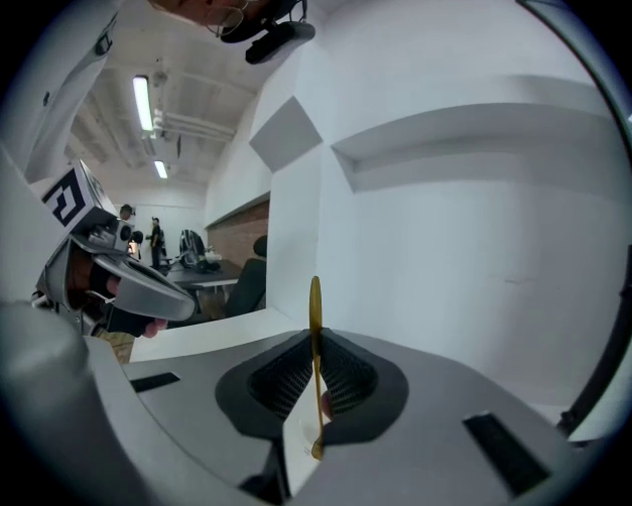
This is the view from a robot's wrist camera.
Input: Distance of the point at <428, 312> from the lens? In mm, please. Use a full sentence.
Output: The range from the camera to the point at <428, 312> is 390 millimeters.
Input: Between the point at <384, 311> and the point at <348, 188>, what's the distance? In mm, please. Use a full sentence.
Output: Measured in 3D, the distance from the point at <384, 311> to the point at <348, 188> is 480 millimeters.
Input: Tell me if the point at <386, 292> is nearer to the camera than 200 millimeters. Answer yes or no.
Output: No
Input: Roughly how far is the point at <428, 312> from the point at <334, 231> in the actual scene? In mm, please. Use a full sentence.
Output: The point at <334, 231> lies at a distance from the point at <428, 312> of about 412 millimeters.
